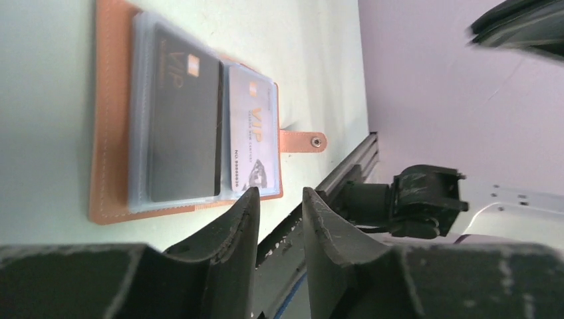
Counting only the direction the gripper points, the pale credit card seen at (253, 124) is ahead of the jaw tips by 0.075 m.
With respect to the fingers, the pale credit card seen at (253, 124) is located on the left.
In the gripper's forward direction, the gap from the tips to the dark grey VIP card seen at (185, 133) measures 0.029 m.
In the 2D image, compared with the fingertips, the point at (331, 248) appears lower.
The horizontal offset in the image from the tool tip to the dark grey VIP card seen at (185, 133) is 0.052 m left.
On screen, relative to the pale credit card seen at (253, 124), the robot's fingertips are lower.
